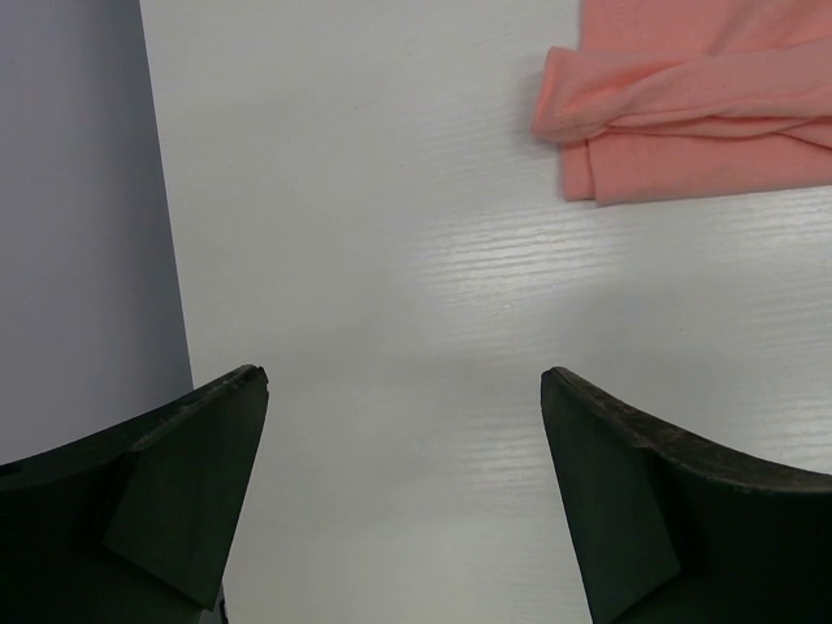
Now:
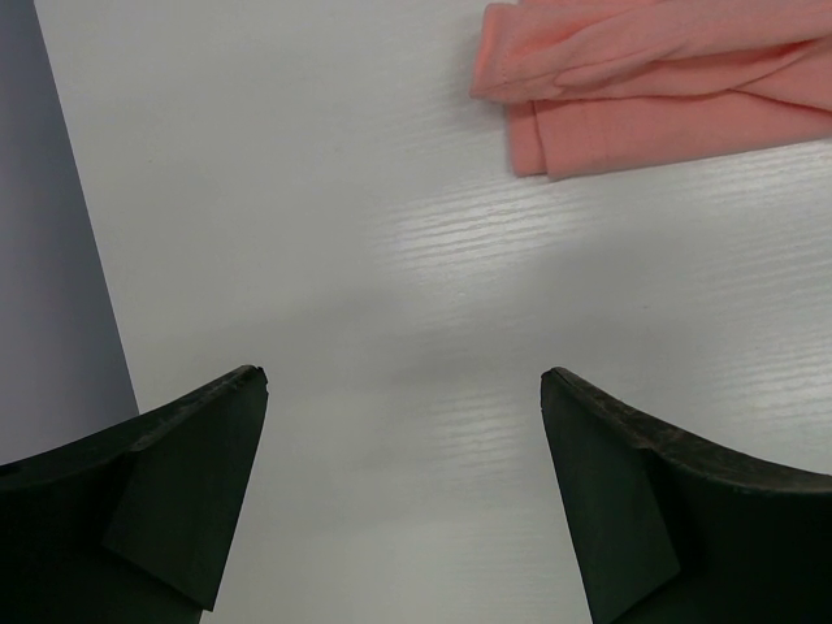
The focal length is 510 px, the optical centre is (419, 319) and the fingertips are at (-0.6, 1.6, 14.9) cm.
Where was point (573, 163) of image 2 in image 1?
[621, 192]
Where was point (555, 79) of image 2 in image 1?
[608, 123]
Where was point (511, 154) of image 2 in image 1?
[562, 180]
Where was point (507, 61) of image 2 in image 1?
[565, 110]
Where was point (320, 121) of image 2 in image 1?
[388, 140]
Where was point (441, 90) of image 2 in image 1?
[502, 117]
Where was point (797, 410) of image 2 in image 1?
[828, 439]
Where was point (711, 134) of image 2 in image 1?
[755, 171]
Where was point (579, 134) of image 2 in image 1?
[627, 165]
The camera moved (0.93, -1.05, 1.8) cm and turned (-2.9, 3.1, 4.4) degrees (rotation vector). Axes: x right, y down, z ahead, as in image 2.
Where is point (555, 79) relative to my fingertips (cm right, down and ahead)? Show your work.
Match in image 1: (608, 123)
Lens distortion: small
Corrected for the turn = (608, 123) rotated by (2.9, -3.1, -4.4) degrees = (564, 84)
Disparity in x = 564 - 555 = 9 px, too small to triangulate
Depth by eye ≈ 19.9 cm
Right of the camera = (x - centre x) * depth / focal length = (555 - 419) * 19.9 / 510 = 5.3 cm
Down from the camera = (y - centre y) * depth / focal length = (79 - 319) * 19.9 / 510 = -9.4 cm
From the fingertips = (right, down, depth) - fingertips = (5.3, -9.4, 19.9) - (-0.6, 1.6, 14.9) = (5.9, -11.0, 5.0) cm
Between the fingers? no
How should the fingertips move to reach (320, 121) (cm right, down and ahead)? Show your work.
Match in image 1: (388, 140)
Lens distortion: small
Corrected for the turn = (388, 140) rotated by (2.9, -3.1, -4.4) degrees = (344, 113)
Disparity in x = 344 - 320 = 24 px
Pixels from centre = 344 - 419 = -75 px
Depth = (focal length * move right - pixels from centre * move ahead) / disparity = (510 * 0.93 - (-75) * 1.8) / 24 = (474.3 - (-135)) / 24 = 609.3 / 24 = 25.4 cm
Right of the camera = (x - centre x) * depth / focal length = (320 - 419) * 25.4 / 510 = -4.9 cm
Down from the camera = (y - centre y) * depth / focal length = (121 - 319) * 25.4 / 510 = -9.9 cm
From the fingertips = (right, down, depth) - fingertips = (-4.9, -9.9, 25.4) - (-0.6, 1.6, 14.9) = (-4.3, -11.5, 10.5) cm
Between the fingers? no
